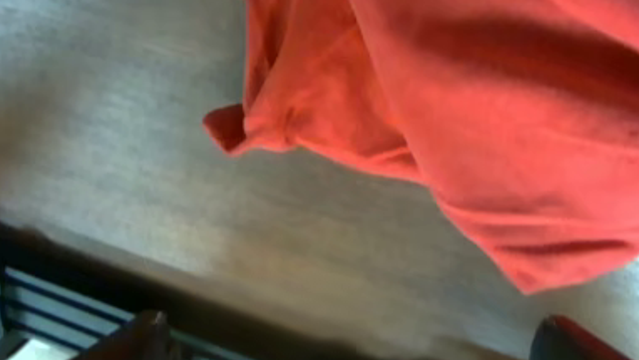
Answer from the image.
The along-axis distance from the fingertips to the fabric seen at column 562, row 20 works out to 10.5cm.
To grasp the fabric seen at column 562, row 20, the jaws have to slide right.
